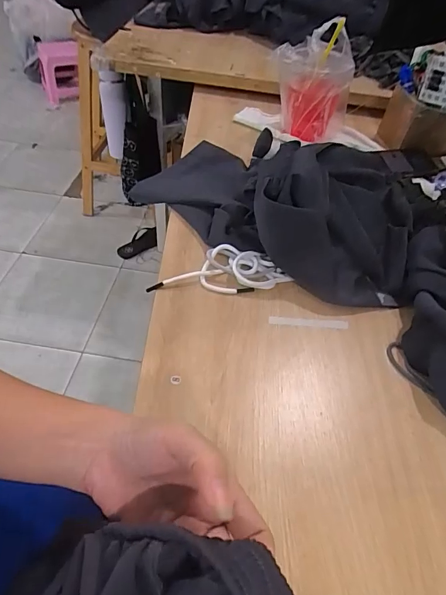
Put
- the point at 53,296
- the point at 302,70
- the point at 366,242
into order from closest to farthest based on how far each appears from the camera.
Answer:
the point at 366,242 < the point at 302,70 < the point at 53,296

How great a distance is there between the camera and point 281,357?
46.2 centimetres

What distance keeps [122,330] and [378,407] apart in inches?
43.19

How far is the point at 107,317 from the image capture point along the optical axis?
1421mm

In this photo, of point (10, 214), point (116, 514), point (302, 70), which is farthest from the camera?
point (10, 214)

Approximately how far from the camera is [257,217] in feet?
1.686

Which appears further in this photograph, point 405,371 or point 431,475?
point 405,371

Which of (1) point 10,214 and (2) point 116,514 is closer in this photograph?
(2) point 116,514

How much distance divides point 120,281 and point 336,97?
104.1 centimetres

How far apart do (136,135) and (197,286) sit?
2.930 ft

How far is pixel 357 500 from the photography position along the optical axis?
0.359m

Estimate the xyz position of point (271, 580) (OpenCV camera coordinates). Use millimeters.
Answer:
(24, 142, 201)

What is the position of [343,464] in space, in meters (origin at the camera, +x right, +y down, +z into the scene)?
(0.114, 0.159, 0.382)

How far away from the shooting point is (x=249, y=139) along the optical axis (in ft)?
2.679

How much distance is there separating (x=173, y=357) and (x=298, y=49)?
0.624 meters

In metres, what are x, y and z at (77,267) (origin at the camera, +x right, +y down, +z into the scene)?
(-0.572, -0.119, 1.578)

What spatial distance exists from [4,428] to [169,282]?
10.77 inches

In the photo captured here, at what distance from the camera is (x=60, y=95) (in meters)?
2.518

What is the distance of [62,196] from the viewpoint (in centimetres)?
190.3

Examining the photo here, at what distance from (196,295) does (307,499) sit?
26.1 cm

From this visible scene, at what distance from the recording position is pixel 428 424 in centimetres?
41.3

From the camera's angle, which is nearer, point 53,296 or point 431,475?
point 431,475

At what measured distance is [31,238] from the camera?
1632mm
